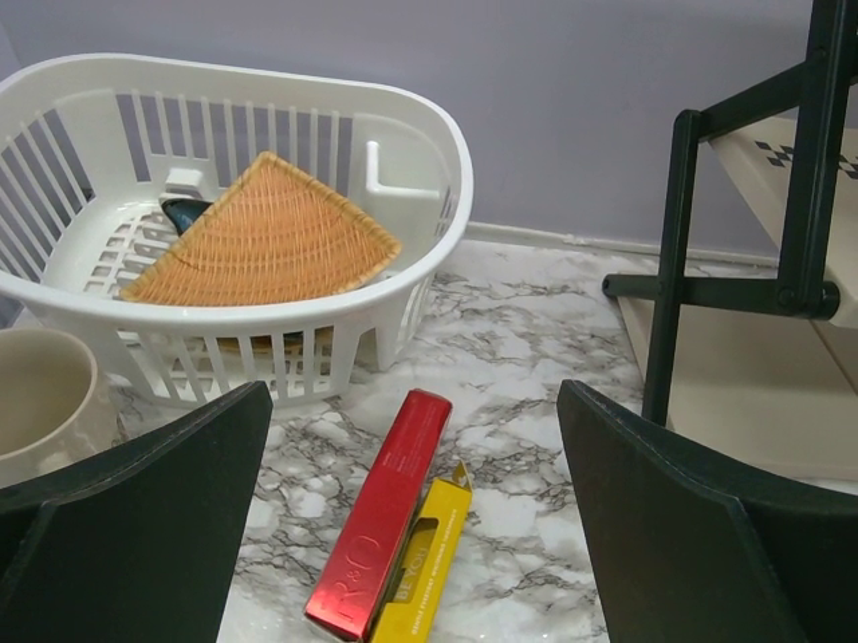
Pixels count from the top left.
Fingertips to the yellow toothpaste @ (x=429, y=552), what's the distance (cm)? Use a full sentence.
The distance from the fingertips to the yellow toothpaste @ (x=429, y=552) is 26.0cm.

How far are the gripper fingertips from the red toothpaste @ (x=385, y=529) (cm)? Use a full sentence.
The distance separating the red toothpaste @ (x=385, y=529) from the fingertips is 25.0cm.

